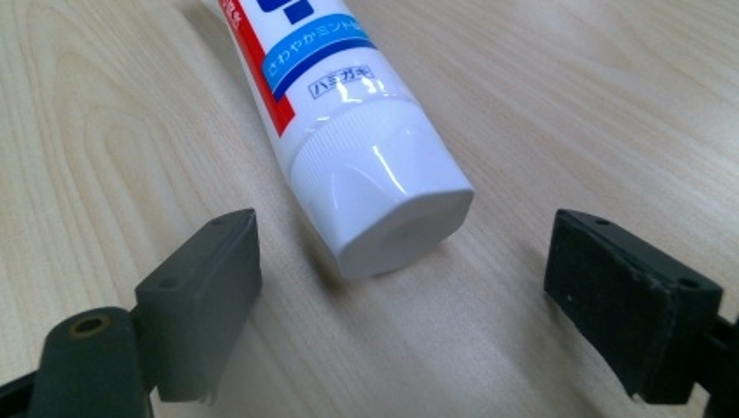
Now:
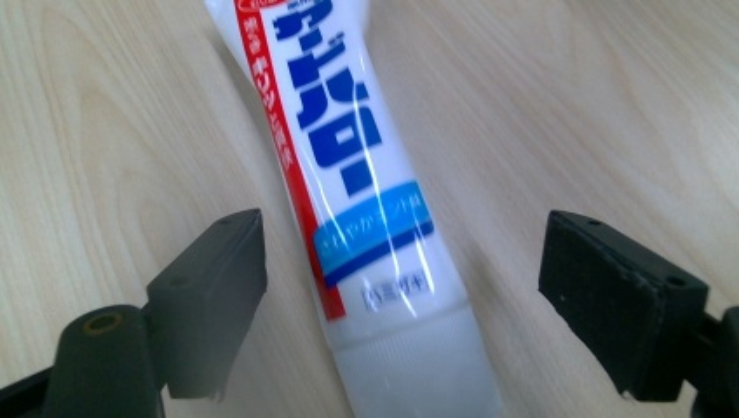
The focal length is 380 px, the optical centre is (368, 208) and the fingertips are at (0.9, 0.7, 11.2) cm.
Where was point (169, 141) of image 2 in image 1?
[138, 80]
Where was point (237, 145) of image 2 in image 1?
[204, 78]
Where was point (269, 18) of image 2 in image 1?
out of view
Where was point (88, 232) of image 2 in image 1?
[51, 157]
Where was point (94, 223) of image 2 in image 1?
[59, 149]
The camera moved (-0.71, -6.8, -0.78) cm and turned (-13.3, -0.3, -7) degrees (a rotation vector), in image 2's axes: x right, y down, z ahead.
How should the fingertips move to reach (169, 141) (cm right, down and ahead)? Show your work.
Match in image 1: (138, 80)
Lens distortion: small
Corrected for the turn = (138, 80) rotated by (13.3, 0.3, 7) degrees = (137, -60)
Disparity in y = -60 - 141 = -201 px
Pixels from centre = -60 - 208 = -268 px
Depth = (focal length * move down - pixels from centre * move ahead) / disparity = (380 * (-6.8) - (-268) * (-0.78)) / (-201) = (-2584 - 209.04) / (-201) = -2793.04 / (-201) = 13.9 cm
Right of the camera = (x - centre x) * depth / focal length = (169 - 368) * 13.9 / 380 = -7.3 cm
Down from the camera = (y - centre y) * depth / focal length = (141 - 208) * 13.9 / 380 = -2.5 cm
Offset = (right, down, depth) - fingertips = (-7.3, -2.5, 13.9) - (0.9, 0.7, 11.2) = (-8.2, -3.2, 2.7) cm
Between the fingers? no
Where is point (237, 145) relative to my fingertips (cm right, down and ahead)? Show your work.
Match in image 1: (204, 78)
Lens distortion: small
Corrected for the turn = (204, 78) rotated by (13.3, 0.3, 7) degrees = (211, -53)
Disparity in y = -53 - 145 = -198 px
Pixels from centre = -53 - 208 = -261 px
Depth = (focal length * move down - pixels from centre * move ahead) / disparity = (380 * (-6.8) - (-261) * (-0.78)) / (-198) = (-2584 - 203.58) / (-198) = -2787.58 / (-198) = 14.1 cm
Right of the camera = (x - centre x) * depth / focal length = (237 - 368) * 14.1 / 380 = -4.9 cm
Down from the camera = (y - centre y) * depth / focal length = (145 - 208) * 14.1 / 380 = -2.3 cm
Offset = (right, down, depth) - fingertips = (-4.9, -2.3, 14.1) - (0.9, 0.7, 11.2) = (-5.8, -3.0, 2.9) cm
Between the fingers? no
